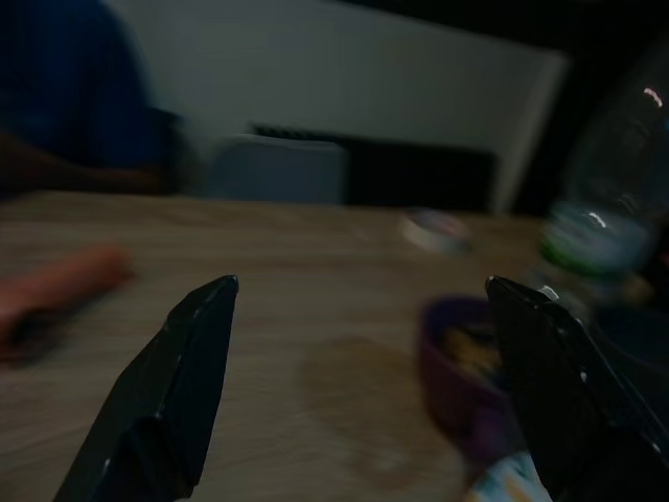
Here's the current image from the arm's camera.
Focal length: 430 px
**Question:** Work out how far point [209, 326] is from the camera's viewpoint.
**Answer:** 86 mm

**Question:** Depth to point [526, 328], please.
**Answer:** 88 mm

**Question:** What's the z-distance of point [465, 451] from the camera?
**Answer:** 268 mm

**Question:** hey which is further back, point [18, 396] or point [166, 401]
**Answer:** Point [18, 396]

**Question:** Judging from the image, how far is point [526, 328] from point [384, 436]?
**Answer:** 210 mm

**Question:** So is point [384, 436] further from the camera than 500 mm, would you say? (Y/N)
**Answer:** N

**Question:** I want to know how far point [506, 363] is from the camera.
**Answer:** 98 mm

